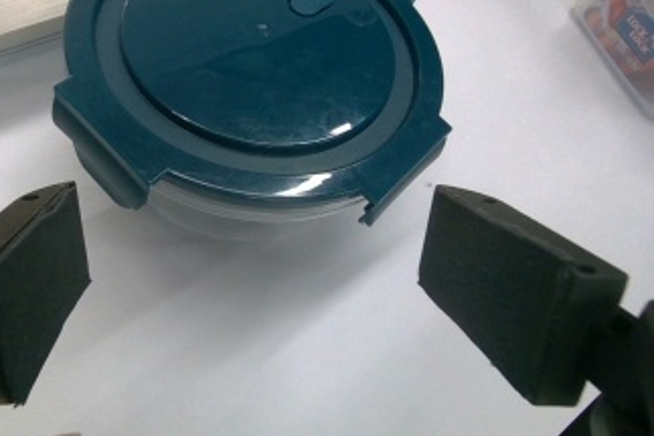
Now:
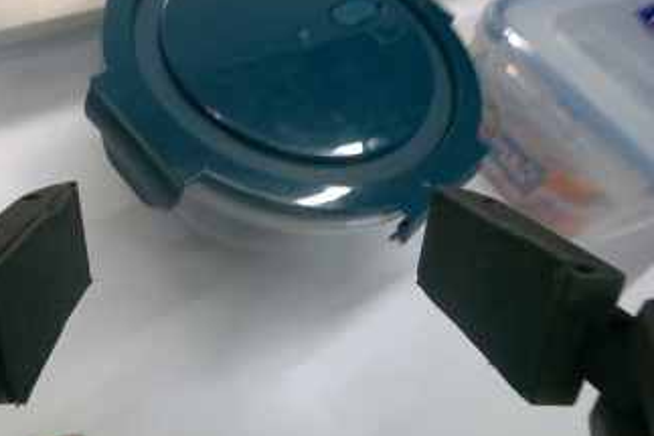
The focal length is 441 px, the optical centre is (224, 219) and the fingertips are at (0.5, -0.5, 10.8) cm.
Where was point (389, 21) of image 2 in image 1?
[349, 6]
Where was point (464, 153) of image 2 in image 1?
[426, 132]
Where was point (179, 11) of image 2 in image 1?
[139, 12]
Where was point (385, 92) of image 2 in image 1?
[346, 77]
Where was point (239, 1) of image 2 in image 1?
out of view
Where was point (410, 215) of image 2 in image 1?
[373, 198]
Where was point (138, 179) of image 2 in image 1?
[109, 181]
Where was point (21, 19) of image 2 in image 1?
out of view
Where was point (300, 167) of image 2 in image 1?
[263, 158]
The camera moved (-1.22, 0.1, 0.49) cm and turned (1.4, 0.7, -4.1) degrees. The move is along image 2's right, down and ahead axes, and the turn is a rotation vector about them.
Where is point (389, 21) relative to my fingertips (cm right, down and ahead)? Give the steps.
In image 1: (349, 6)
Lens distortion: small
With the camera's turn undone = (349, 6) rotated by (-1.4, -0.7, 4.1) degrees = (356, 29)
Disparity in x = 356 - 389 = -33 px
Pixels from centre = 356 - 224 = 132 px
Depth = (focal length · move right - pixels from centre · move ahead) / disparity = (441 · (-1.22) - 132 · 0.49) / (-33) = (-538.02 - 64.68) / (-33) = -602.7 / (-33) = 18.3 cm
Right of the camera = (x - centre x) · depth / focal length = (389 - 224) · 18.3 / 441 = 6.8 cm
Down from the camera = (y - centre y) · depth / focal length = (21 - 219) · 18.3 / 441 = -8.2 cm
From the fingertips = (right, down, depth) - fingertips = (6.8, -8.2, 18.3) - (0.5, -0.5, 10.8) = (6.3, -7.7, 7.5) cm
Between the fingers? no
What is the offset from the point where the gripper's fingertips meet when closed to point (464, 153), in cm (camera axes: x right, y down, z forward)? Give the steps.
In image 1: (426, 132)
Lens distortion: small
With the camera's turn undone = (426, 132) rotated by (-1.4, -0.7, 4.1) degrees = (424, 158)
Disparity in x = 424 - 464 = -40 px
Pixels from centre = 424 - 224 = 200 px
Depth = (focal length · move right - pixels from centre · move ahead) / disparity = (441 · (-1.22) - 200 · 0.49) / (-40) = (-538.02 - 98) / (-40) = -636.02 / (-40) = 15.9 cm
Right of the camera = (x - centre x) · depth / focal length = (464 - 224) · 15.9 / 441 = 8.7 cm
Down from the camera = (y - centre y) · depth / focal length = (153 - 219) · 15.9 / 441 = -2.4 cm
From the fingertips = (right, down, depth) - fingertips = (8.7, -2.4, 15.9) - (0.5, -0.5, 10.8) = (8.2, -1.9, 5.1) cm
Between the fingers? no
